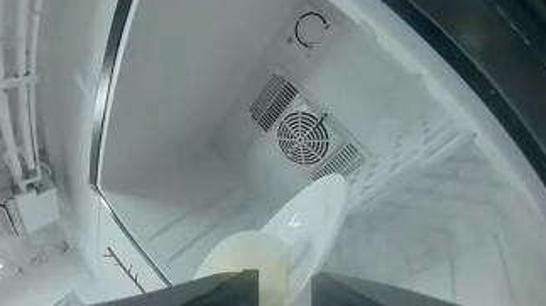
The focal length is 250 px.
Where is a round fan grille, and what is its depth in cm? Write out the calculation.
Pixel: (303, 136)
Endpoints: (302, 112), (302, 164)
Size in pixels = 164 - 112 = 52 px
Real size: about 8.0 cm
Distance = focal length * real size / size in pixels = 250 * 8.0 / 52 = 38.5 cm
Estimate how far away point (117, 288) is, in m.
2.962
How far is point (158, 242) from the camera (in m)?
0.321
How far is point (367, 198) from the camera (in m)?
0.187
